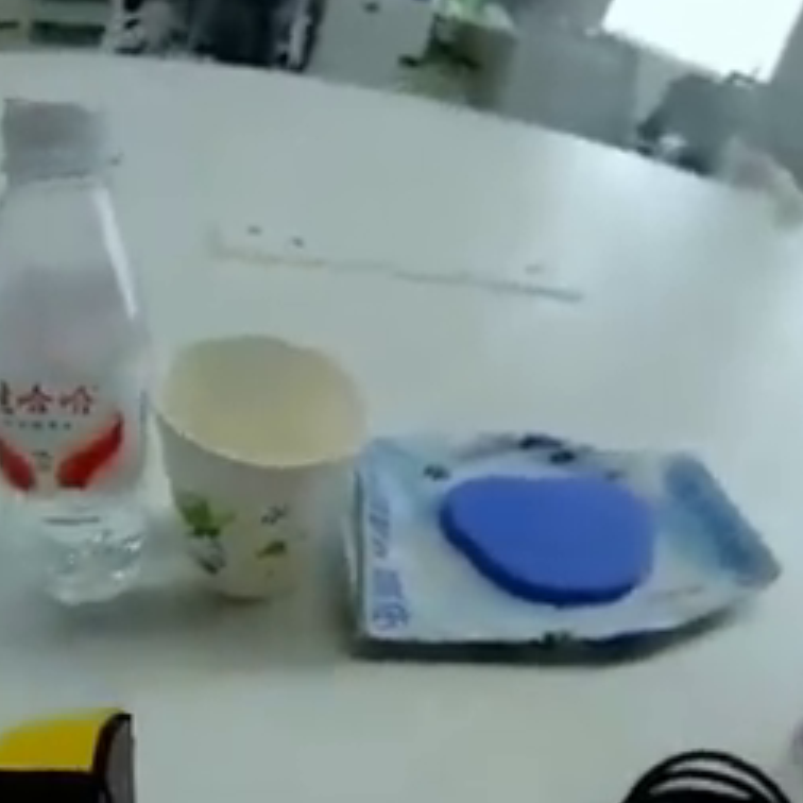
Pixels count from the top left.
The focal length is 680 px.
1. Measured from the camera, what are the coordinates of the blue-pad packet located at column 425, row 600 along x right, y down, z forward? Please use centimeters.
(-1.0, 6.7, 26.2)
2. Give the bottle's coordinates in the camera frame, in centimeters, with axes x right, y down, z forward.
(-10.1, -2.7, 15.0)
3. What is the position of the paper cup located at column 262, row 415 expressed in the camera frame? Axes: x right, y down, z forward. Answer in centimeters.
(-6.9, -0.6, 24.3)
